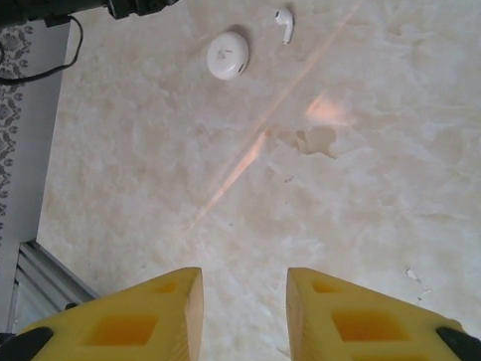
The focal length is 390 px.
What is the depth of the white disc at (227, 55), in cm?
39.8
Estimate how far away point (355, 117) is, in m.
0.32
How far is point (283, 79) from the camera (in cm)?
37.1
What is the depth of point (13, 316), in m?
0.73
